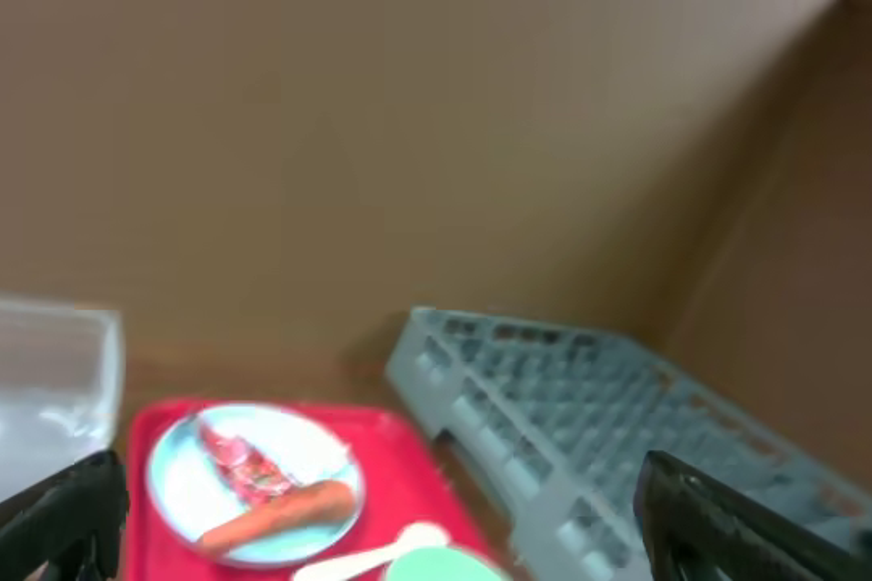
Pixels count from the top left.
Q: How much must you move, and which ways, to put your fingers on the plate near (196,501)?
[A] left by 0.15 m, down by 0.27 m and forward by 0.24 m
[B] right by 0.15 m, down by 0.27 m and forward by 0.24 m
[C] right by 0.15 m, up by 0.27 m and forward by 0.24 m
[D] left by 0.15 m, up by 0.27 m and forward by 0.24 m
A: [A] left by 0.15 m, down by 0.27 m and forward by 0.24 m
